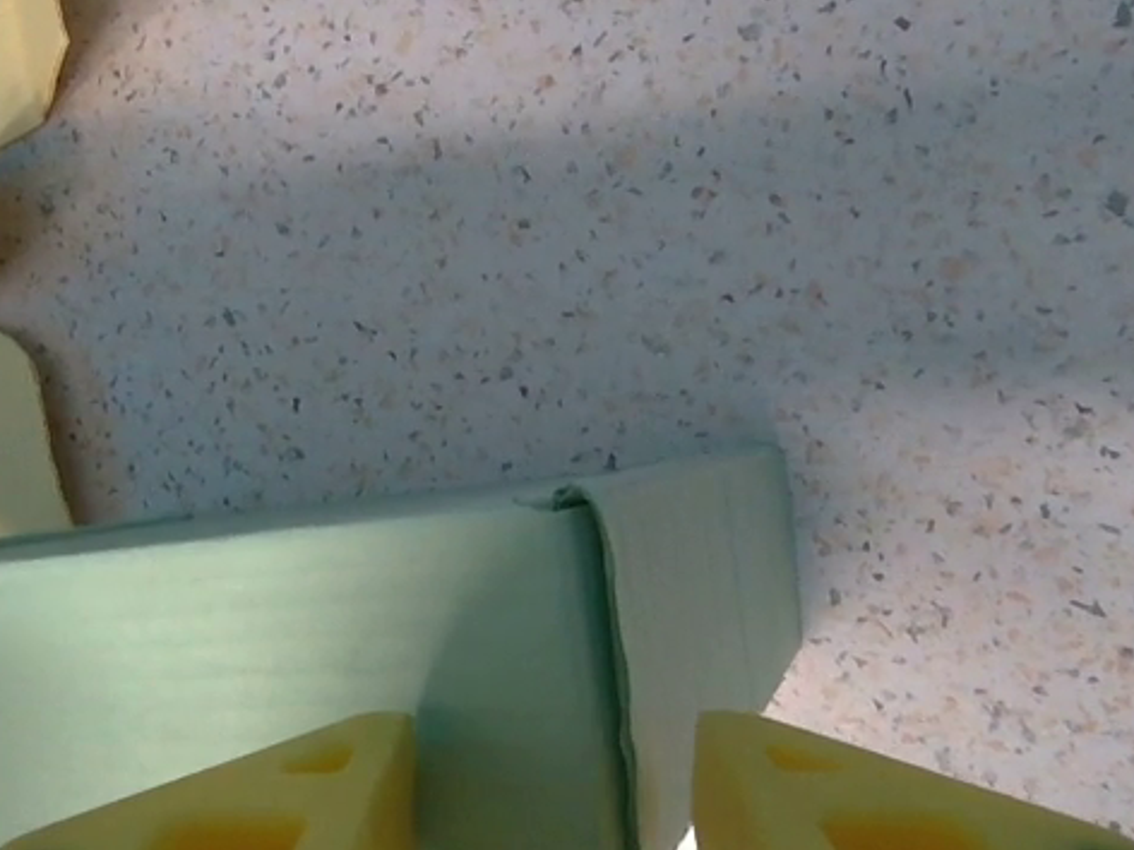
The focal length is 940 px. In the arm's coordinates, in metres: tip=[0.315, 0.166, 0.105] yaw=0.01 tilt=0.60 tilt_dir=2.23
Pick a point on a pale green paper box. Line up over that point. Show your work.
Pale green paper box: pixel (558, 625)
Where the gripper would land: (558, 757)
Offset right in the picture ≈ 0.003 m
Offset up in the picture ≈ 0.014 m
Picture right, in the arm's axes = (cos(yaw), sin(yaw)) = (cos(0.01), sin(0.01)) = (1.000, 0.010)
Picture up, in the arm's axes = (-sin(yaw), cos(yaw)) = (-0.010, 1.000)
Move = offset right × picture right + offset up × picture up = 0.003 × (1.000, 0.010) + 0.014 × (-0.010, 1.000) = (0.003, 0.014) m
Goal = tip + move = (0.315, 0.166) + (0.003, 0.014) = (0.318, 0.180) m
Distance to move = √(0.003² + 0.014²) = 0.014 m
Lined up before the move (within 0.02 m)? 0.014 < 0.02, so yes
